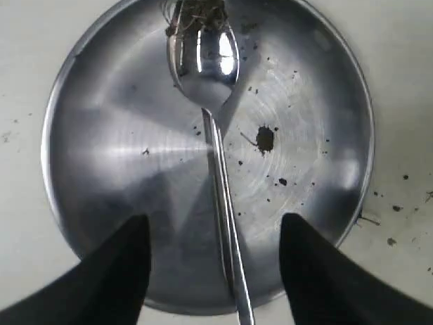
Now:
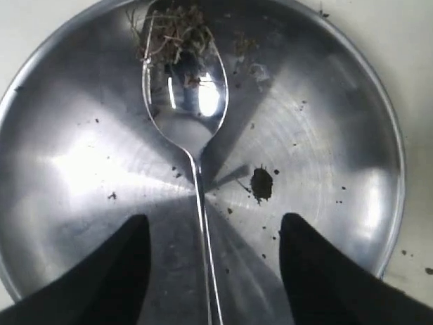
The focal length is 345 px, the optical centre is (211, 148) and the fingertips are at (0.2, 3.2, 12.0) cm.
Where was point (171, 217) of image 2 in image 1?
[193, 170]
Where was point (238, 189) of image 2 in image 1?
[247, 144]
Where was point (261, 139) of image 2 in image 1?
[264, 102]
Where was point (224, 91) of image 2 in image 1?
[236, 62]
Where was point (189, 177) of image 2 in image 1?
[207, 134]
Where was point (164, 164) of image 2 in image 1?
[188, 123]
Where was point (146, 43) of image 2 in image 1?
[177, 21]
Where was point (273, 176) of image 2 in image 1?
[274, 132]
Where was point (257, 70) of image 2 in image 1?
[259, 46]
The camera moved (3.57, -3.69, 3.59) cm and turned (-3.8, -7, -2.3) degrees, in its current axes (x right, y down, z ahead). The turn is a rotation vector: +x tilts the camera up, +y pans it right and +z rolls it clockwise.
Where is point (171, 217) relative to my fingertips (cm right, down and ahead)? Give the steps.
In image 1: (193, 170)
Lens distortion: small
With the camera's turn undone = (193, 170) rotated by (3.8, 7, 2.3) degrees = (235, 147)
Disparity in y = 147 - 217 = -70 px
Pixels from centre = 147 - 148 = -1 px
Depth = (focal length × move down - pixels from centre × move ahead) / disparity = (345 × (-3.69) - (-1) × 3.59) / (-70) = (-1273.05 - (-3.59)) / (-70) = -1269.46 / (-70) = 18.1 cm
Right of the camera = (x - centre x) × depth / focal length = (171 - 211) × 18.1 / 345 = -2.1 cm
Down from the camera = (y - centre y) × depth / focal length = (217 - 148) × 18.1 / 345 = 3.6 cm
Offset = (right, down, depth) - fingertips = (-2.1, 3.6, 18.1) - (0.2, 3.2, 12.0) = (-2.3, 0.4, 6.1) cm
Between the fingers? no
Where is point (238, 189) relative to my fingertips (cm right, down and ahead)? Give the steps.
In image 1: (247, 144)
Lens distortion: small
With the camera's turn undone = (247, 144) rotated by (3.8, 7, 2.3) degrees = (291, 123)
Disparity in y = 123 - 189 = -66 px
Pixels from centre = 123 - 148 = -25 px
Depth = (focal length × move down - pixels from centre × move ahead) / disparity = (345 × (-3.69) - (-25) × 3.59) / (-66) = (-1273.05 - (-89.75)) / (-66) = -1183.3 / (-66) = 17.9 cm
Right of the camera = (x - centre x) × depth / focal length = (238 - 211) × 17.9 / 345 = 1.4 cm
Down from the camera = (y - centre y) × depth / focal length = (189 - 148) × 17.9 / 345 = 2.1 cm
Offset = (right, down, depth) - fingertips = (1.4, 2.1, 17.9) - (0.2, 3.2, 12.0) = (1.2, -1.1, 5.9) cm
Between the fingers? no
